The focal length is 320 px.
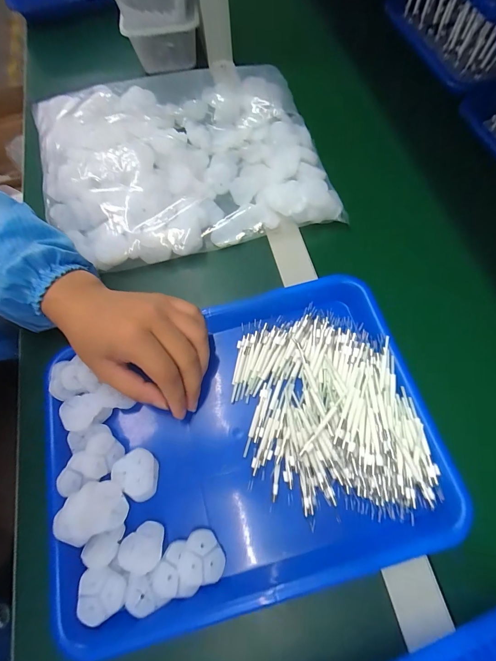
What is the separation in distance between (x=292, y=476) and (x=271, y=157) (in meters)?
0.373

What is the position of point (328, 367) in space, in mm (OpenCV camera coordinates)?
(75, 35, 303)

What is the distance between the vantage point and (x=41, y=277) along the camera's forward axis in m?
0.295

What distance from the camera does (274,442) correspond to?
0.297m

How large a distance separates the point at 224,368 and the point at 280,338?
65mm

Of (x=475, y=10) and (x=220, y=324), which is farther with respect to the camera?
(x=475, y=10)

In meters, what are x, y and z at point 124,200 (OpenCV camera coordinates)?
(-0.140, -0.147, 0.365)

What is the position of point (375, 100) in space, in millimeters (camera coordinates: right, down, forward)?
(267, -482, 679)

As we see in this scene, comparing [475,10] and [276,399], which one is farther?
[475,10]

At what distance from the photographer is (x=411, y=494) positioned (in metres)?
0.264

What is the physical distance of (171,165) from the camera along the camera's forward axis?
39.7 centimetres

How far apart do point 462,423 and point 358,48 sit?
73.3cm

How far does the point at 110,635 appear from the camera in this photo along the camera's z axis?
0.786 feet

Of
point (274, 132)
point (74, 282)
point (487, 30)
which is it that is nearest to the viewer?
point (74, 282)

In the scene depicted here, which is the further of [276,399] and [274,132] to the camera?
[274,132]

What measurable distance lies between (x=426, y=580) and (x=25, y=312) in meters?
0.416

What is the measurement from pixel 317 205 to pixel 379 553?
13.60 inches

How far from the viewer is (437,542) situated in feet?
0.818

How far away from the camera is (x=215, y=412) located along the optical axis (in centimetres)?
31.9

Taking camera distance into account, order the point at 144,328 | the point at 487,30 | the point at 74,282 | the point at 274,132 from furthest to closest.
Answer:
the point at 487,30 → the point at 274,132 → the point at 74,282 → the point at 144,328

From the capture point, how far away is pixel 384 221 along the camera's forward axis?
0.685m

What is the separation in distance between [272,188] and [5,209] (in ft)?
0.956

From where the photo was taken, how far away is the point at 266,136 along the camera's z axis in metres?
0.427
